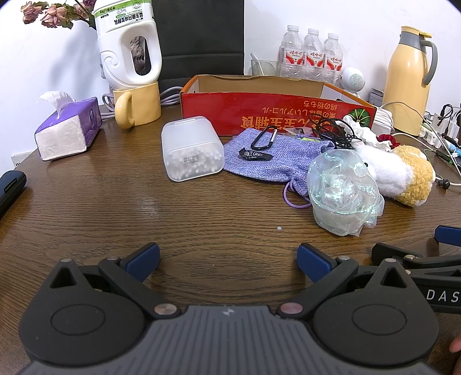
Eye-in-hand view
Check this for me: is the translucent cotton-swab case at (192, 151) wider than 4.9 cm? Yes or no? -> yes
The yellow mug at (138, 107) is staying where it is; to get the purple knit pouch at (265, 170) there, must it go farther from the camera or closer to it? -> farther
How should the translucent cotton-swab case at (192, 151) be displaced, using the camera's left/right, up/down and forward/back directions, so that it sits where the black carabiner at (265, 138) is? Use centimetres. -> 8.8 cm to the right, then 3.4 cm up, then 7.2 cm forward
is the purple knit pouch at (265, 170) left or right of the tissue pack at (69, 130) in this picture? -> right
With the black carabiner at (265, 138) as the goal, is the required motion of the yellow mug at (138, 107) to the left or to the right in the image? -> right
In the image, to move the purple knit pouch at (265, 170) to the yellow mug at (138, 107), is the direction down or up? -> up
